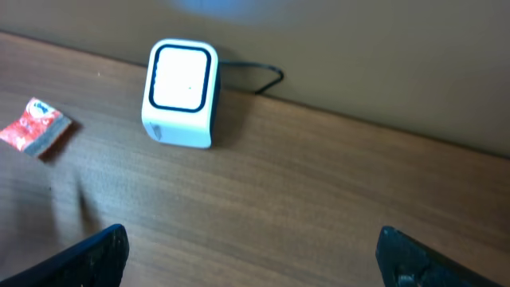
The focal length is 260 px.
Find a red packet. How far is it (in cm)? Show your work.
Location: (34, 131)
Edge pixels: (21, 116), (51, 144)
Size in pixels = √((51 − 21)² + (144 − 116)²) = 41 px
Actual size ≈ 5.4 cm
Depth = focal length × actual size ÷ size in pixels = 260 × 5.4 ÷ 41 = 34.2 cm
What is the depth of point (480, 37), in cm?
24.4
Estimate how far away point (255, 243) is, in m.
0.326
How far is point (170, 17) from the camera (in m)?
0.333
